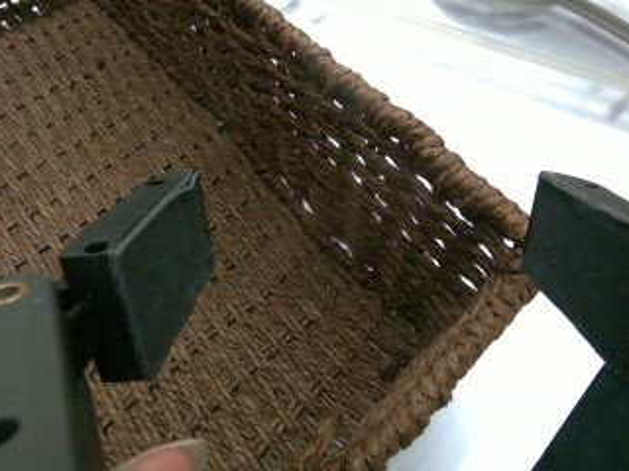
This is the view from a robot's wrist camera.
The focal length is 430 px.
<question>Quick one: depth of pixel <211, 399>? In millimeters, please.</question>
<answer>approx. 201mm</answer>
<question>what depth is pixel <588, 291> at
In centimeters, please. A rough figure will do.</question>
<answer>approx. 8cm</answer>
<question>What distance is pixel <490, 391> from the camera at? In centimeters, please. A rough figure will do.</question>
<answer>approx. 20cm</answer>
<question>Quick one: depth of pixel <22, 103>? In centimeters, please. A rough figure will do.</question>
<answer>approx. 29cm</answer>
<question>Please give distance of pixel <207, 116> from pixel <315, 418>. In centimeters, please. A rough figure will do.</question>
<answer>approx. 20cm</answer>
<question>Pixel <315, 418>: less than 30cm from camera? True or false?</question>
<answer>true</answer>
